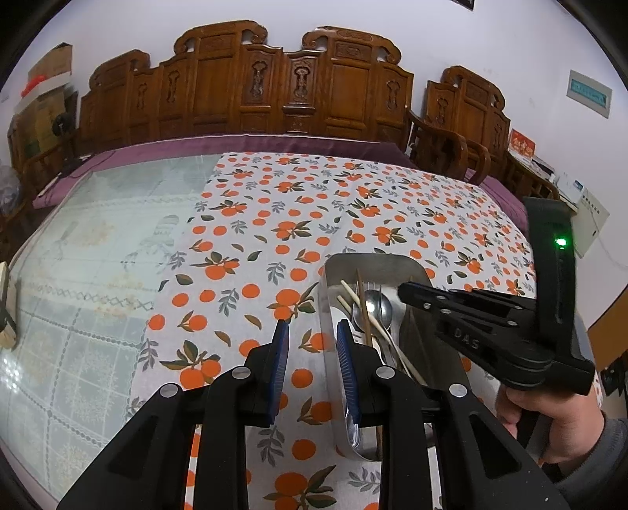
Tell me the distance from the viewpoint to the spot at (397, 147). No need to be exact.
110 centimeters

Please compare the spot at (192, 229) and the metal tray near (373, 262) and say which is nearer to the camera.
The metal tray near (373, 262)

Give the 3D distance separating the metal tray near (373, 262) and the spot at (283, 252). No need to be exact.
12 centimeters

